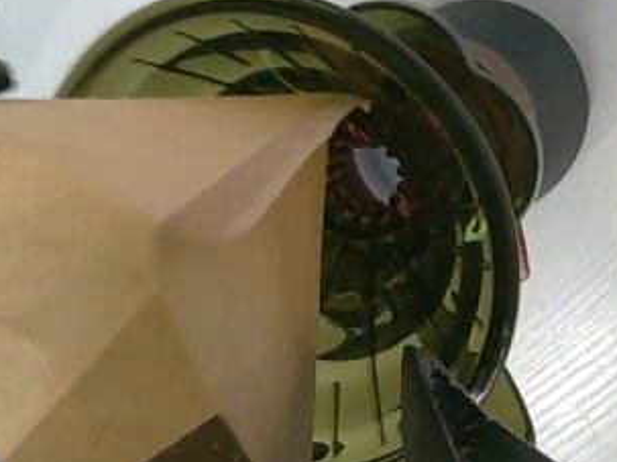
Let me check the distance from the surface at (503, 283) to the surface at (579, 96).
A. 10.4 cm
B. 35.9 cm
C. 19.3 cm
C
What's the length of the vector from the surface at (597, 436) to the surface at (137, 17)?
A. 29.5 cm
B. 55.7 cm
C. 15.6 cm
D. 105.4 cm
A
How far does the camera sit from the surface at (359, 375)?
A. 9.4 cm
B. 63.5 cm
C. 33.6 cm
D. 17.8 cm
D
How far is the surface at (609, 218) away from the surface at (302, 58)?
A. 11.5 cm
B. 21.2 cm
B
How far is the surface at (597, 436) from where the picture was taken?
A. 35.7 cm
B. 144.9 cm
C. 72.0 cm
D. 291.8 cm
A
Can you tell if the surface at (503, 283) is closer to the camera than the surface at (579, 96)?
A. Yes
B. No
A
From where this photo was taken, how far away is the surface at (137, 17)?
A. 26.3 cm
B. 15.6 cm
B
